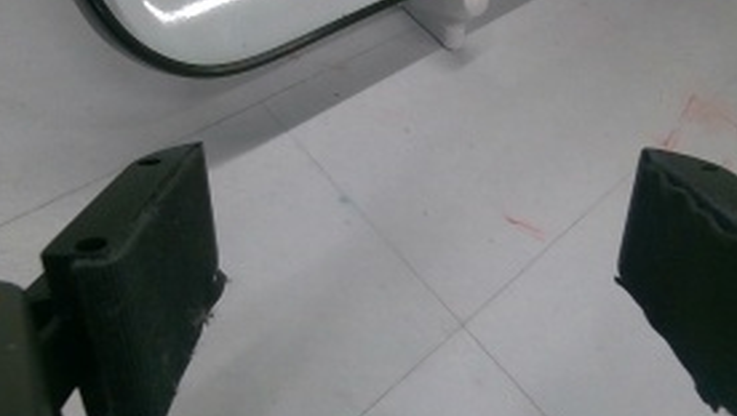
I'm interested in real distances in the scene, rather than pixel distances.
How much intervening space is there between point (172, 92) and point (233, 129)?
0.022m

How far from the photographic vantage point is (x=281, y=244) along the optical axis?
0.525 feet

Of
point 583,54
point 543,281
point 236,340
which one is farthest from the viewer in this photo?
point 583,54

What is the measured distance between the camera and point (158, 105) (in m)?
0.175

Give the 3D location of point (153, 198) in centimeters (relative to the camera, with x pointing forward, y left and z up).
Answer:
(8.7, 3.2, 0.1)

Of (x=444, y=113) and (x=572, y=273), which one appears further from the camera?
(x=444, y=113)

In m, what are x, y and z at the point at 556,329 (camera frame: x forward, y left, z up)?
(0.165, -0.055, -0.035)

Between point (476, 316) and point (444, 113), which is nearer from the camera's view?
point (476, 316)

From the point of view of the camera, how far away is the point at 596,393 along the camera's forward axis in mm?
157

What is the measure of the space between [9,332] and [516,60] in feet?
0.645

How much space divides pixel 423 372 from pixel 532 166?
0.085 meters

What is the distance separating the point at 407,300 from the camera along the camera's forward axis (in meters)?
0.159

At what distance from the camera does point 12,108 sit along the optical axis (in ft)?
0.536

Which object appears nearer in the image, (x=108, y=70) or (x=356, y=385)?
(x=356, y=385)

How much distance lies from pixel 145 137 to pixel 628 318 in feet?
0.501

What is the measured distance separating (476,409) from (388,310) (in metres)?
0.035

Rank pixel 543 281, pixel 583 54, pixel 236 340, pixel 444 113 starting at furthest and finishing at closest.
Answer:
pixel 583 54
pixel 444 113
pixel 543 281
pixel 236 340

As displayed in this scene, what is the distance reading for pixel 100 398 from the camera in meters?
0.078

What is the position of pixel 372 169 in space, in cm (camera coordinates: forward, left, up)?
(18.0, -0.1, 1.2)

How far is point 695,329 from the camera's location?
0.086 metres

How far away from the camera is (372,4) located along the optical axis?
17.6cm

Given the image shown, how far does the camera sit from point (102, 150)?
0.163m

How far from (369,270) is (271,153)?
4.7 centimetres
